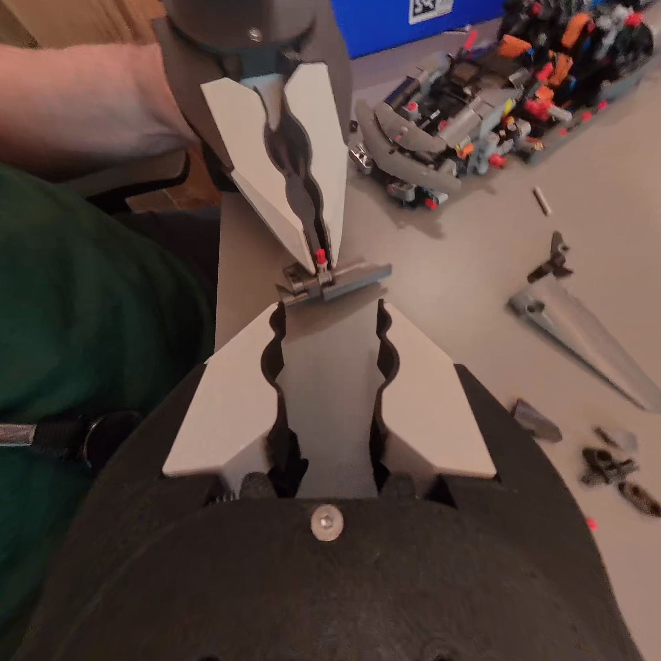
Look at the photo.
(1) Does point (319, 262) appear closer to the camera than point (576, 516) in this picture?
Solution: no
(2) Does point (638, 572) appear closer to the camera than point (612, 186) in this picture?
Solution: yes
(3) Find the depth of point (260, 38).
Solution: 0.134 m
(4) camera to point (394, 301) distance pls
Solution: 0.185 m
(5) Point (34, 570) and point (260, 38): distance?
Solution: 0.260 m
